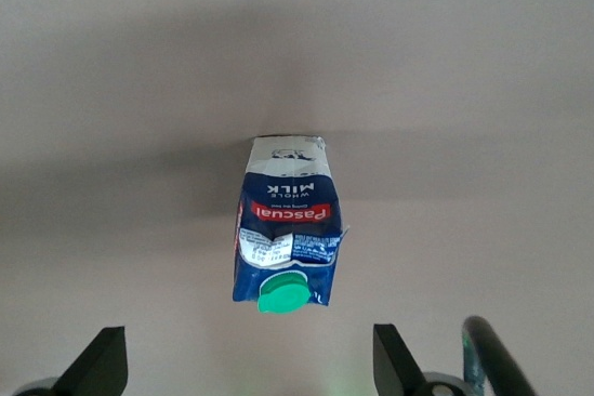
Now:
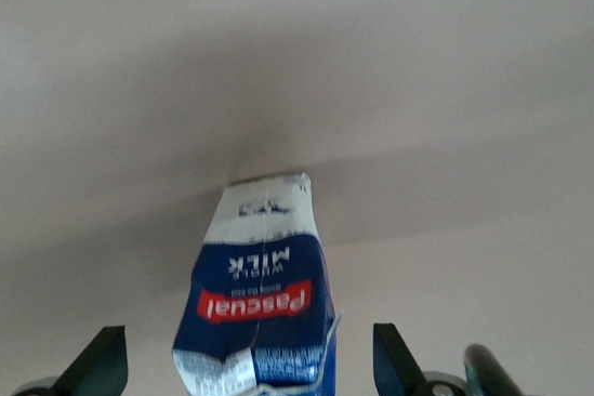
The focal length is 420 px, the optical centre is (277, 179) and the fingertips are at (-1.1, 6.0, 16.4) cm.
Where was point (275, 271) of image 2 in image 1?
[303, 195]
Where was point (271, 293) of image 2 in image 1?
[300, 209]
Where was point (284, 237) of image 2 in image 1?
[308, 175]
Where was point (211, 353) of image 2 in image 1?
[264, 234]
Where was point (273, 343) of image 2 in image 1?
[306, 233]
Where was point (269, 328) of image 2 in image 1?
[301, 226]
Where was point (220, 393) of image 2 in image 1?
[267, 260]
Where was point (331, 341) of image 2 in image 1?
[339, 246]
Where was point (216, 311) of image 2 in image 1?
[262, 213]
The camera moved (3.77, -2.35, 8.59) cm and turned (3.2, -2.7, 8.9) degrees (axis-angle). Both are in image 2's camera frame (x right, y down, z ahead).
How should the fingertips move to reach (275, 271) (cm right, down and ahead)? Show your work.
Same point in image 1: (303, 195)
Lens distortion: small
Corrected for the turn = (303, 195) rotated by (-3.2, 2.7, -8.9) degrees = (327, 213)
Shift in y = 213 - 271 = -58 px
Pixels from centre = 213 - 179 = 34 px
Depth = (focal length * move down - pixels from centre * move ahead) / shift = (420 * (-2.35) - 34 * 8.59) / (-58) = (-987 - 292.06) / (-58) = -1279.06 / (-58) = 22.1 cm
Right of the camera = (x - centre x) * depth / focal length = (275 - 277) * 22.1 / 420 = -0.1 cm
Down from the camera = (y - centre y) * depth / focal length = (271 - 179) * 22.1 / 420 = 4.8 cm
From the fingertips = (right, down, depth) - fingertips = (-0.1, 4.8, 22.1) - (-1.1, 6.0, 16.4) = (1.0, -1.2, 5.7) cm
Would the fingertips close on that exact spot? no
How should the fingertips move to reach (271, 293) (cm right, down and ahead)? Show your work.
Same point in image 1: (300, 209)
Lens distortion: small
Corrected for the turn = (300, 209) rotated by (-3.2, 2.7, -8.9) degrees = (326, 227)
Shift in y = 227 - 293 = -66 px
Pixels from centre = 227 - 179 = 48 px
Depth = (focal length * move down - pixels from centre * move ahead) / shift = (420 * (-2.35) - 48 * 8.59) / (-66) = (-987 - 412.32) / (-66) = -1399.32 / (-66) = 21.2 cm
Right of the camera = (x - centre x) * depth / focal length = (271 - 277) * 21.2 / 420 = -0.3 cm
Down from the camera = (y - centre y) * depth / focal length = (293 - 179) * 21.2 / 420 = 5.8 cm
From the fingertips = (right, down, depth) - fingertips = (-0.3, 5.8, 21.2) - (-1.1, 6.0, 16.4) = (0.8, -0.2, 4.8) cm
Would the fingertips close on that exact spot? no
